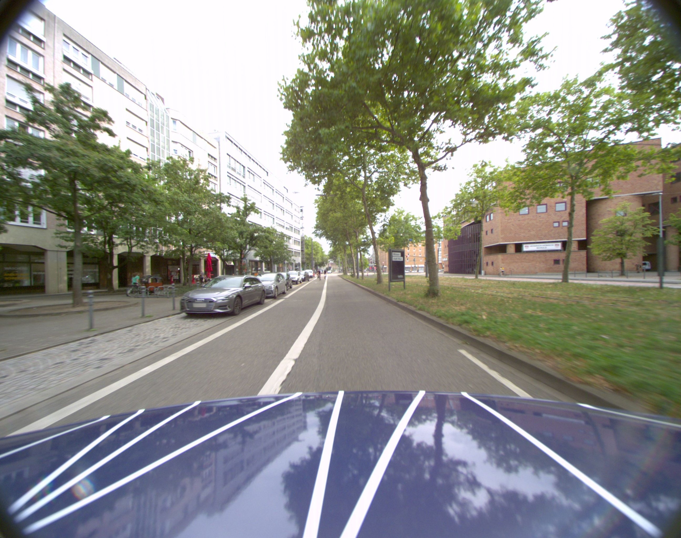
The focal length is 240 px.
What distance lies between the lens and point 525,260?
4384 cm

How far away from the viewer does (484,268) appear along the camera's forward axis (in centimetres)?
5251

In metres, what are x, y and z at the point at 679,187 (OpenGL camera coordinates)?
(54.01, 13.40, -38.23)

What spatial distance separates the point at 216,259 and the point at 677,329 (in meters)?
39.7

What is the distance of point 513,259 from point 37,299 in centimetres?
5927

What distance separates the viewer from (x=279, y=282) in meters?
15.1

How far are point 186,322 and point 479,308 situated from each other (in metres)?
9.99

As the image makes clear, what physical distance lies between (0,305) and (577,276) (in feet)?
182

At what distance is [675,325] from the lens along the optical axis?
5.69 meters

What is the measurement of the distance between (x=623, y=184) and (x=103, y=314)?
2497 inches

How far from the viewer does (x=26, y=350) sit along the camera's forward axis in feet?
17.0

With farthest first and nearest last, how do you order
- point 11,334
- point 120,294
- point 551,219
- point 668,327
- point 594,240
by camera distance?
point 551,219, point 594,240, point 120,294, point 11,334, point 668,327

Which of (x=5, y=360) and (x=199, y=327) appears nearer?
(x=5, y=360)

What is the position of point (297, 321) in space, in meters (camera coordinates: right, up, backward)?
(-1.51, -1.68, -8.08)

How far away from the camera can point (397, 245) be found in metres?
54.7

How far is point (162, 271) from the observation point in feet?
94.8

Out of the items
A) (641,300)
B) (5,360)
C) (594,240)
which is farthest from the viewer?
(594,240)

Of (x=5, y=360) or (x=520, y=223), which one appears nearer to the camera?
(x=5, y=360)

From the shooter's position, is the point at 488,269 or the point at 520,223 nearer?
the point at 520,223

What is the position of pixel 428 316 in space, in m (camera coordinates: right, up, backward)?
(2.59, -1.33, -7.11)

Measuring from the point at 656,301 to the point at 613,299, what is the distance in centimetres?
115

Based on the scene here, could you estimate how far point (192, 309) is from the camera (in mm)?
7880

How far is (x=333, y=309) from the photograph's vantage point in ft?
33.3
